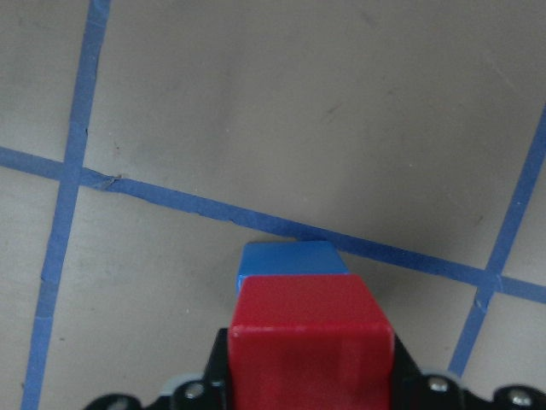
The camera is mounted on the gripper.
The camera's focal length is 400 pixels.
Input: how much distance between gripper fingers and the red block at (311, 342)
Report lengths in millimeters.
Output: 37 mm.
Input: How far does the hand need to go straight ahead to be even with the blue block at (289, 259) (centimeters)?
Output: 3.3 cm.
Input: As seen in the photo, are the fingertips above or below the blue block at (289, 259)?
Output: Below.
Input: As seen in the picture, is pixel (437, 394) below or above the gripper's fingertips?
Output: Below.
